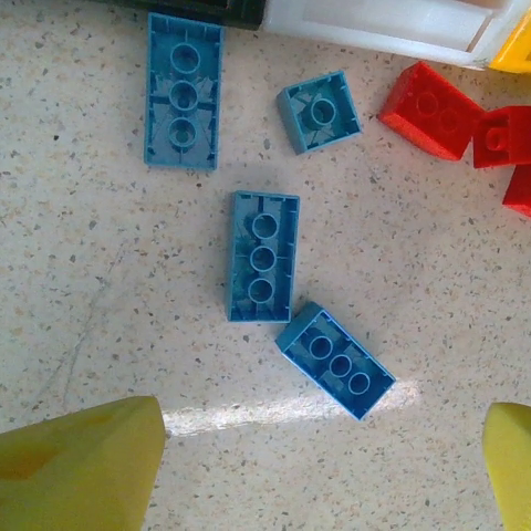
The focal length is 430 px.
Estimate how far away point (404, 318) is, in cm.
26.6
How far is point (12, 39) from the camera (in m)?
0.19
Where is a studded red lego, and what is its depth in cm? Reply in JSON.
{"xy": [521, 198], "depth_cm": 26.2}
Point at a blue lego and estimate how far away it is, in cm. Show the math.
Location: (314, 342)
Opposite edges: (315, 382), (355, 340)
Size in the image = sqrt((355 - 315)^2 + (382 - 340)^2) = 58 px
Actual size: about 3.2 cm
Distance from the camera = focal length * actual size / size in the image = 430 * 3.2 / 58 = 23.7 cm
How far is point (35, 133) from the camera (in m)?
0.20
